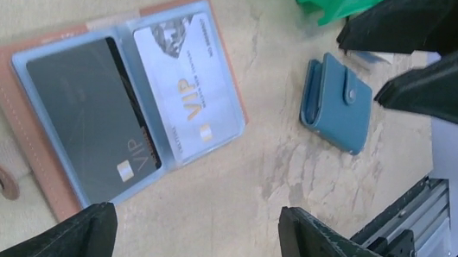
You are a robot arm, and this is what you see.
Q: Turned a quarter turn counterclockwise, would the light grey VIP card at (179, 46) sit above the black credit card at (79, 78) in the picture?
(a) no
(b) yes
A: b
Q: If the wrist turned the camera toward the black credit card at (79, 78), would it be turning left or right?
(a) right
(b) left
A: b
